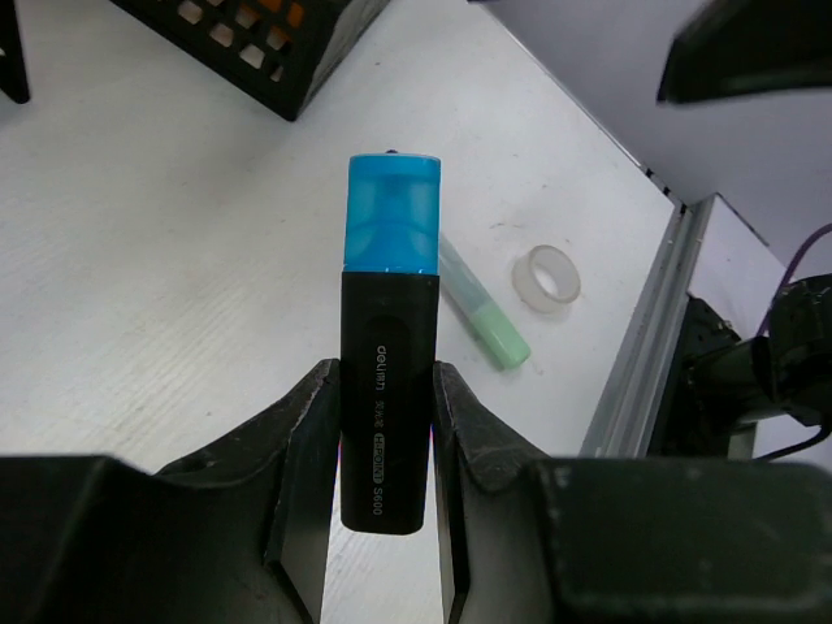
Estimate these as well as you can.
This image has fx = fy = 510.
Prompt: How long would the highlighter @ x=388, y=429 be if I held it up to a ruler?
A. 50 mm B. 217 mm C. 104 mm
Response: C.

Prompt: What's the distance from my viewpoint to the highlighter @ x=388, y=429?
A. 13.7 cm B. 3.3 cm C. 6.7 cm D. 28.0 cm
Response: A.

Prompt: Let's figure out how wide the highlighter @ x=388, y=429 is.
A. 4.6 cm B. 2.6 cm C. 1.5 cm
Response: B.

